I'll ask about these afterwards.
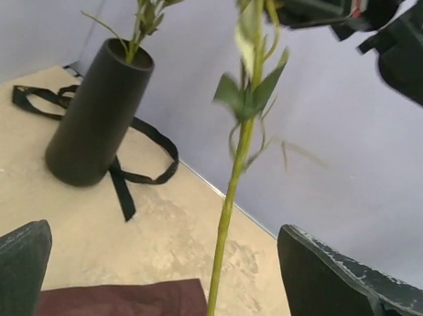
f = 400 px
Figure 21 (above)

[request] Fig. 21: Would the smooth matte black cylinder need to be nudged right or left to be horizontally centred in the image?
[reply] right
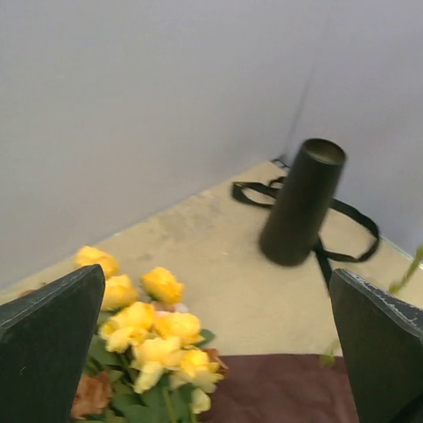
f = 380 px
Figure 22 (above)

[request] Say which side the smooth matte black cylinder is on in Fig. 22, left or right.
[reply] right
